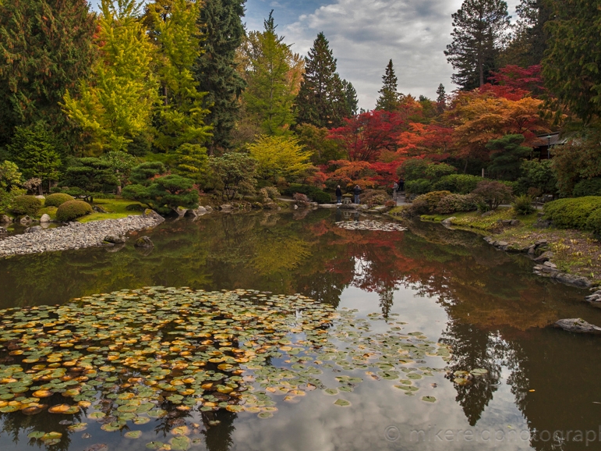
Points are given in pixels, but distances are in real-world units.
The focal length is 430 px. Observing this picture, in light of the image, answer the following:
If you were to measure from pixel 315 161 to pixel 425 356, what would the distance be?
27076 mm

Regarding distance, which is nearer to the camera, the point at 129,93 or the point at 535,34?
the point at 129,93

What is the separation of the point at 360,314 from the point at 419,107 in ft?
122

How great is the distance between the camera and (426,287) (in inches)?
365

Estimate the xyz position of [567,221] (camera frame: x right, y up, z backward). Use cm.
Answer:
(775, 16, -1357)

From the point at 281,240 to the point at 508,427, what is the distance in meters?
10.8

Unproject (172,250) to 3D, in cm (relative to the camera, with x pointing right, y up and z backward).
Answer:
(-373, -69, -1222)

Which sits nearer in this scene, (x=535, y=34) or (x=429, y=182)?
(x=429, y=182)

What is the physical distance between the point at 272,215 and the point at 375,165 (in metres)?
9.11

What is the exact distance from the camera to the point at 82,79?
2318cm

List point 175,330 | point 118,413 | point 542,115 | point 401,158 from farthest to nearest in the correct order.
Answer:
point 401,158, point 542,115, point 175,330, point 118,413

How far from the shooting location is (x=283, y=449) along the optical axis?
3649 mm

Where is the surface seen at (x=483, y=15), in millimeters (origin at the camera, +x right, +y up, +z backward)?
(14030, 16379, -34170)

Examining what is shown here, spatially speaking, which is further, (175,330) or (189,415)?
(175,330)

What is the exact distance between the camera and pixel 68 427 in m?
3.59

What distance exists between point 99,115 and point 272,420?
22676mm

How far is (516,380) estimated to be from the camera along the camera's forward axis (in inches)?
205

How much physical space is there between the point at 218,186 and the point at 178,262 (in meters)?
14.8

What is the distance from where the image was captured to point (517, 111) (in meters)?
20.5

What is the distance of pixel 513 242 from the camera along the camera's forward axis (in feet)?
45.5

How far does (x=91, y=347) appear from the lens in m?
5.04

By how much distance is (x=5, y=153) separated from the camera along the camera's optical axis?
21749 millimetres

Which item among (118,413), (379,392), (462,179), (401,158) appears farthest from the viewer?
(401,158)
